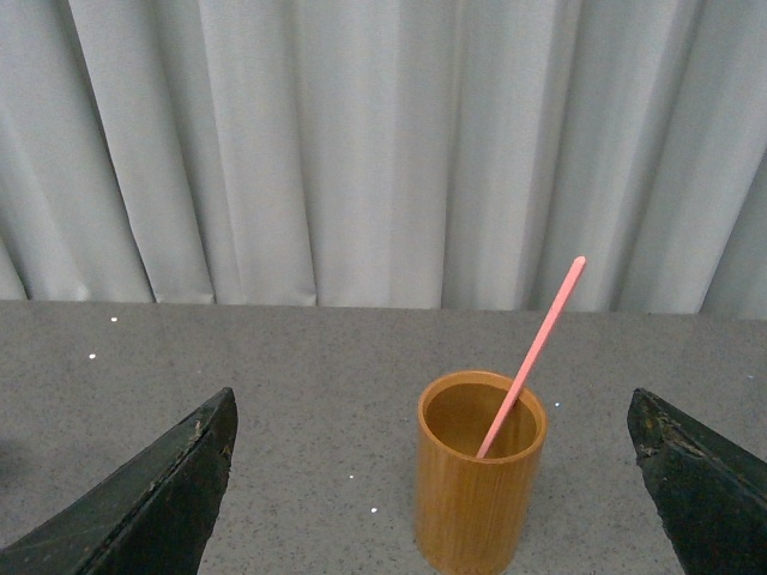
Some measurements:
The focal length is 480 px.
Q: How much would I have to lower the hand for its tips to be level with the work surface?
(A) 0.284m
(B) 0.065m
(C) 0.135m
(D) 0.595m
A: (A) 0.284m
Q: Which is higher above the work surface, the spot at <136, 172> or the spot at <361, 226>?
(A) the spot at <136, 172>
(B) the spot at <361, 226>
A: (A) the spot at <136, 172>
